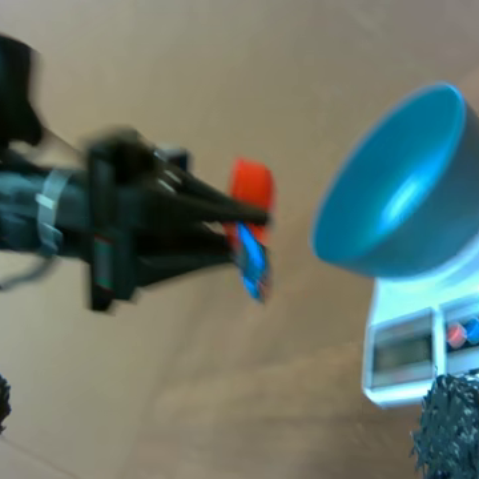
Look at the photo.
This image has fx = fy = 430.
Hit the blue bowl at pixel (425, 197) sideways toward the farthest side edge of the frame. Which way is that, left or right? left
After mirroring the image left-to-right, is the scale at pixel (466, 318) on the right or left side? left
In a left-right mirrored copy of this photo, which side shows the blue bowl at pixel (425, 197), right or left? left
If the scale at pixel (466, 318) slid sideways at a constant speed, which way, right or left, would get it out of the photo later? left
